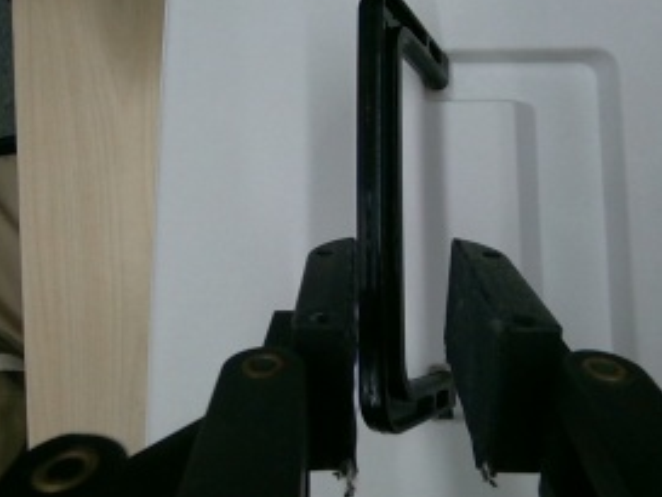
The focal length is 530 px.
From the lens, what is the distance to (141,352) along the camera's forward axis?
30.4 centimetres

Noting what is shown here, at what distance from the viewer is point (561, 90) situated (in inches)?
6.48

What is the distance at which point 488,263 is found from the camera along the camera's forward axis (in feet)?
0.303

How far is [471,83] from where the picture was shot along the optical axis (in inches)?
6.51

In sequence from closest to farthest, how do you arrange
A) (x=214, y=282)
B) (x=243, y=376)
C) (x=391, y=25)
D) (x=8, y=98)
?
1. (x=243, y=376)
2. (x=391, y=25)
3. (x=214, y=282)
4. (x=8, y=98)

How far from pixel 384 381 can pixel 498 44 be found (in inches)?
4.75

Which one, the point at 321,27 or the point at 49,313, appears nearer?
the point at 321,27

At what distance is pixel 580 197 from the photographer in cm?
16.1

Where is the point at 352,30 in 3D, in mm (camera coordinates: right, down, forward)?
(7, -69, 166)

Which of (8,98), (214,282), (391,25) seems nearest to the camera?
(391,25)

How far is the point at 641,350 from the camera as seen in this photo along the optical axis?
147 mm

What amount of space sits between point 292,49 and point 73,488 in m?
0.143

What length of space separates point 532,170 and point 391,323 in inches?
3.55

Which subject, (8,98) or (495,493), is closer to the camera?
(495,493)

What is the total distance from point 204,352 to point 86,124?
0.736ft

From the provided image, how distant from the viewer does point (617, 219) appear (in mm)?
158

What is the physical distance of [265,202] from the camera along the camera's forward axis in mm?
163

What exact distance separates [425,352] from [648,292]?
0.225ft

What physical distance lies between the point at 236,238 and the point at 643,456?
0.419ft

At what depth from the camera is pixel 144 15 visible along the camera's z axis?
32.8cm

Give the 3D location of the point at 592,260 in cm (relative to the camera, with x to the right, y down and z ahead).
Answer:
(8.1, 0.4, 15.9)

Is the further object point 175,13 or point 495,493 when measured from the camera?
point 175,13

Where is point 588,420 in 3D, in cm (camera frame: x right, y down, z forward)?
(3.0, 2.0, 6.0)
